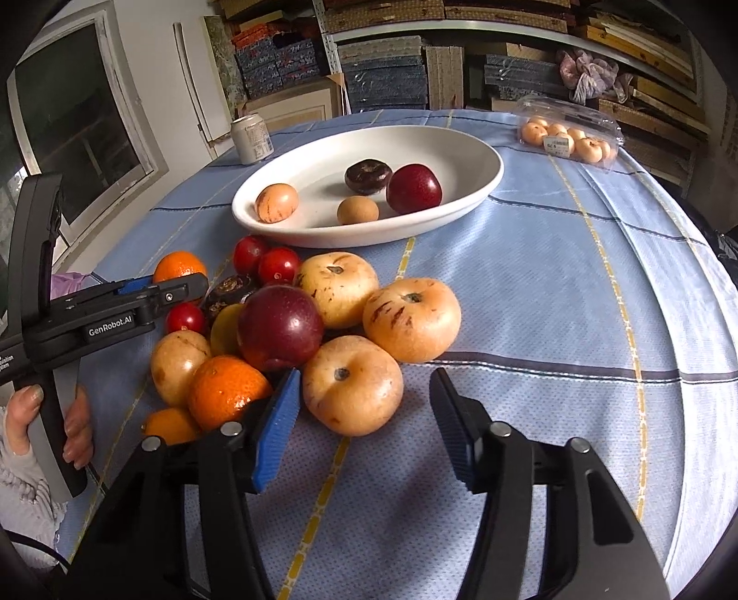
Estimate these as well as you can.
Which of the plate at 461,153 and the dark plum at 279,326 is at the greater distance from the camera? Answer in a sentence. My answer is the plate.
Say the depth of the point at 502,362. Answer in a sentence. I'd say 13.0 cm.
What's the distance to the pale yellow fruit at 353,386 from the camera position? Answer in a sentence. I'd estimate 10.6 cm.
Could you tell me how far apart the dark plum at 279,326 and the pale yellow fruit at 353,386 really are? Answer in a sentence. My estimate is 3.7 cm.
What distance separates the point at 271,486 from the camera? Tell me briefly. 10.9 cm.
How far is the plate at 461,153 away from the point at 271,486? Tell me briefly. roughly 33.0 cm
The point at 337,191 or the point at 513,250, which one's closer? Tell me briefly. the point at 513,250
